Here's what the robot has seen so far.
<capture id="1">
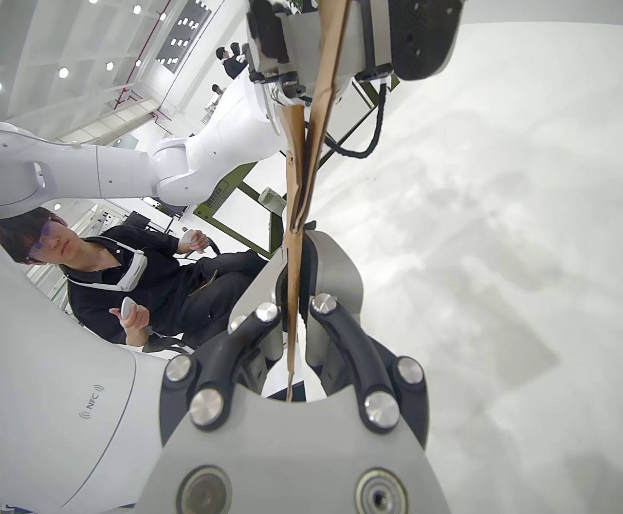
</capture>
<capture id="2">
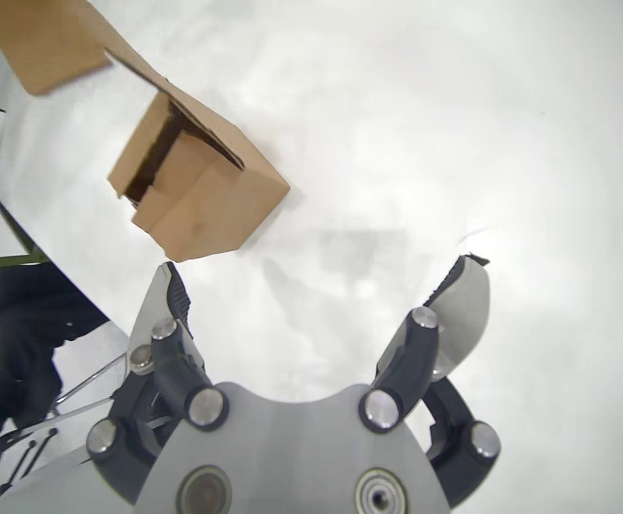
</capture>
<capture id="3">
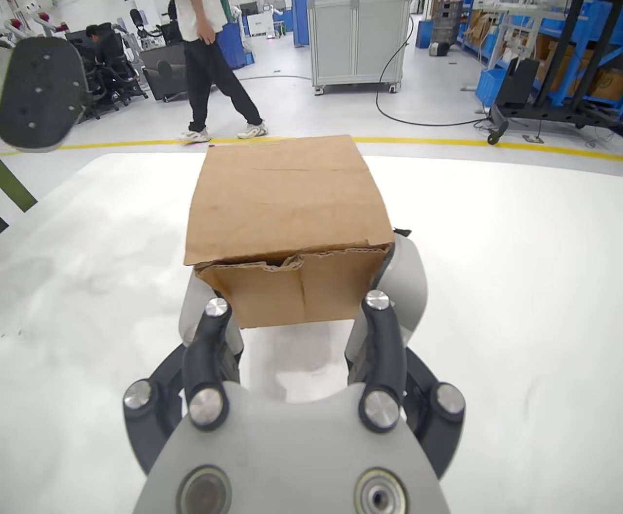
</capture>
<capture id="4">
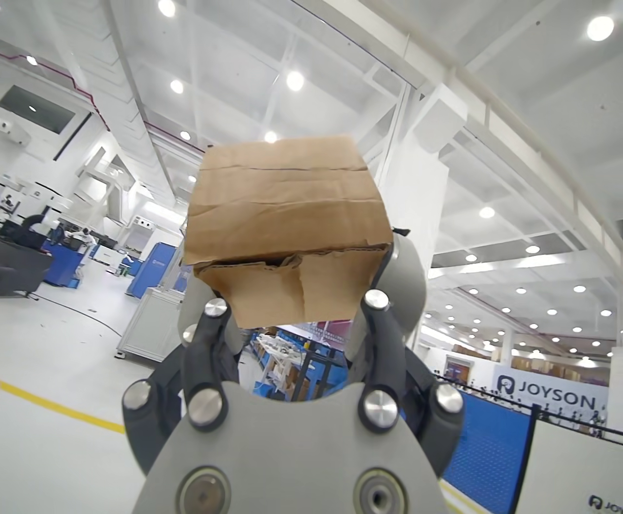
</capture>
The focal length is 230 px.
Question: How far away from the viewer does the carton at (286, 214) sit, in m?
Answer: 0.098 m

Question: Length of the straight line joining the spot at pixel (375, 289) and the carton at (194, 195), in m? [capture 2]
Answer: 0.157 m

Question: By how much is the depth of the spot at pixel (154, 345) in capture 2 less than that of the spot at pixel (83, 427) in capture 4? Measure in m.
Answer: 1.472 m

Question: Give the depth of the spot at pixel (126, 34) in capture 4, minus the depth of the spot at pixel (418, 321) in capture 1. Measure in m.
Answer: 3.294 m

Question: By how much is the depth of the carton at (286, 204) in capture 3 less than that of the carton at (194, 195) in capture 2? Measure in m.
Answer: 0.038 m

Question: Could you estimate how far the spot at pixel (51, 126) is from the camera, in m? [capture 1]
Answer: 3.932 m

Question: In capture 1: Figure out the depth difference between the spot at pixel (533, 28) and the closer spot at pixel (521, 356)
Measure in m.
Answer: 0.115 m

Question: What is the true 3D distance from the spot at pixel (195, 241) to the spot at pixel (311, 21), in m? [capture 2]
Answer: 0.211 m

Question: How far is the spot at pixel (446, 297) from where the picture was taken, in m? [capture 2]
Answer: 0.087 m

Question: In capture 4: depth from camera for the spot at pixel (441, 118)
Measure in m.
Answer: 2.257 m

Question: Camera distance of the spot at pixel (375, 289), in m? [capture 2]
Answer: 0.203 m

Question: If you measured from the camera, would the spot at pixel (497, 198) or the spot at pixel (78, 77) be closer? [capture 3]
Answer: The spot at pixel (78, 77)

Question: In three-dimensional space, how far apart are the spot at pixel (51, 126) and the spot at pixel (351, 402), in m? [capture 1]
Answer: 6.362 m

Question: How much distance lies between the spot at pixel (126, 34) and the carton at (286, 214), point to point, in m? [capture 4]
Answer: 5.746 m

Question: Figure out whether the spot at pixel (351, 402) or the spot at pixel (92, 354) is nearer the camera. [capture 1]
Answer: The spot at pixel (351, 402)

